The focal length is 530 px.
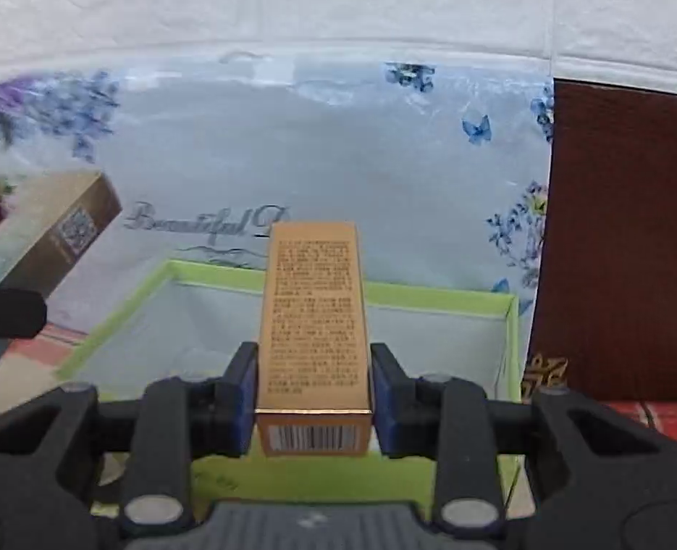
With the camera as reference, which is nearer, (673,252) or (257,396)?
(257,396)

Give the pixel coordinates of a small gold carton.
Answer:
(313, 335)

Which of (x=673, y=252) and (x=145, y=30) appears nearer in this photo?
(x=673, y=252)

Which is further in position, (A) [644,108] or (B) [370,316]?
(B) [370,316]

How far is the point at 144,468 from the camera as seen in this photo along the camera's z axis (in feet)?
0.220

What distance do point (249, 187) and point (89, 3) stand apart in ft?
0.696

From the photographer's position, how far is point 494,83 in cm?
31.7

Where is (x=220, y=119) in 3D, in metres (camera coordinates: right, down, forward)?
(-0.084, -0.110, 0.368)

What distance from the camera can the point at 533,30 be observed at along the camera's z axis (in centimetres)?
31.3

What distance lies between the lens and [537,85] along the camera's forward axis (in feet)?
1.022

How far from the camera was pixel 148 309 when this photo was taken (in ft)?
1.329

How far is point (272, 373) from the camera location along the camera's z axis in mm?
130

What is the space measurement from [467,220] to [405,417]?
0.915 feet

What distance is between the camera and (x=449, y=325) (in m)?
0.392

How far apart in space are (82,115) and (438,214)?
0.961ft

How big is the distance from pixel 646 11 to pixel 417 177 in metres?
0.201

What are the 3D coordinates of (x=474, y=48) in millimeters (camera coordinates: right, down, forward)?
(92, -149, 328)

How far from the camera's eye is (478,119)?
328 millimetres

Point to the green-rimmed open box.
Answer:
(505,335)
